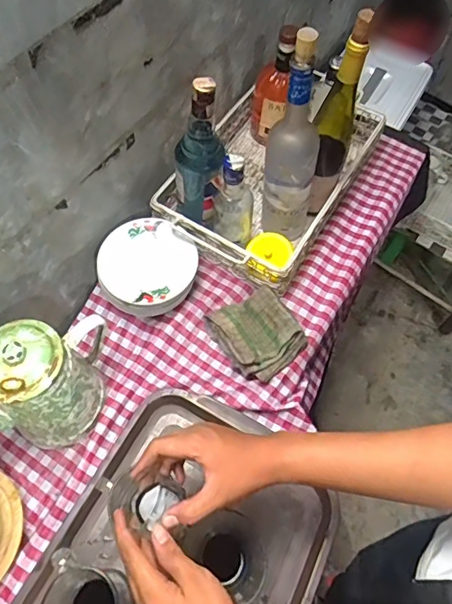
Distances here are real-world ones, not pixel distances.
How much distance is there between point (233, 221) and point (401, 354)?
1013 mm

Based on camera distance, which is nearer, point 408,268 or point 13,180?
point 13,180

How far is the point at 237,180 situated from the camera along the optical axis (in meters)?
0.636

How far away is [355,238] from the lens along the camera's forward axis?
32.46 inches

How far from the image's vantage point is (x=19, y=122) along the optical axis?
468mm

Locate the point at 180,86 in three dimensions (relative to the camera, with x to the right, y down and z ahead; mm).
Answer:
(-70, -332, 686)

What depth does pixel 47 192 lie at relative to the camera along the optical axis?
566 millimetres

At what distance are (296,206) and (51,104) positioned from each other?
39.1cm

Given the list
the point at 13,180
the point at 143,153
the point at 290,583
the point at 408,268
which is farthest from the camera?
the point at 408,268

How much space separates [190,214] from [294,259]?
0.190 m

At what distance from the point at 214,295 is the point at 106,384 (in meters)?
0.212

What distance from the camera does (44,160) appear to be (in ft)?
1.734

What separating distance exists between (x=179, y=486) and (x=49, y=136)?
0.408 metres

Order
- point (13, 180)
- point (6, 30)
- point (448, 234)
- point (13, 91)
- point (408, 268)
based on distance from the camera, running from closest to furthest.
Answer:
point (6, 30) < point (13, 91) < point (13, 180) < point (448, 234) < point (408, 268)

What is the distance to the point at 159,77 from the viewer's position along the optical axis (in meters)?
0.634

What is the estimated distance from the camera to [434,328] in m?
1.634

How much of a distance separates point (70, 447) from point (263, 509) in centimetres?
28.1

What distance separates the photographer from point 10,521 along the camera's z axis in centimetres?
61.6

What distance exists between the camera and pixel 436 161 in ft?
4.333

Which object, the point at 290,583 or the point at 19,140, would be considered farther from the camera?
the point at 290,583

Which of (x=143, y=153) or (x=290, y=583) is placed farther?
(x=143, y=153)

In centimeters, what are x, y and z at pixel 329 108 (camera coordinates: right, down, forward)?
(18.4, -34.4, 80.4)

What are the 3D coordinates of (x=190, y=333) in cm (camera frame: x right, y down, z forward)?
(-5.6, 4.6, 73.6)
